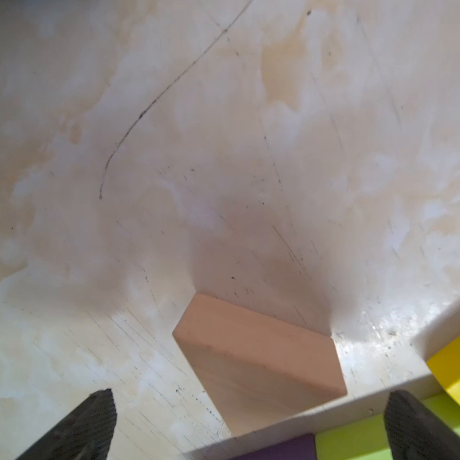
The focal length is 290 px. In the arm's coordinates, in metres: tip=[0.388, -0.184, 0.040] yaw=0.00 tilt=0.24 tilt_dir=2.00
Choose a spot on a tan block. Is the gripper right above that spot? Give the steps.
Tan block: pixel (259, 360)
Going straight down, the gripper lands at: (245, 408)
Offset right in the picture ~ 0.004 m
Offset up in the picture ~ 0.017 m
Picture right, in the arm's axes = (cos(yaw), sin(yaw)) = (cos(0.00), sin(0.00)) = (1.000, 0.000)
Picture up, in the arm's axes = (-sin(yaw), cos(yaw)) = (0.000, 1.000)
Move = offset right * picture right + offset up * picture up = 0.004 * (1.000, 0.000) + 0.017 * (0.000, 1.000) = (0.004, 0.017) m
Goal = tip + move = (0.388, -0.184) + (0.004, 0.017) = (0.392, -0.167) m
Length of the move = sqrt(0.004**2 + 0.017**2) = 0.017 m
Lined up (within 0.02 m)? 0.017 < 0.02, so yes
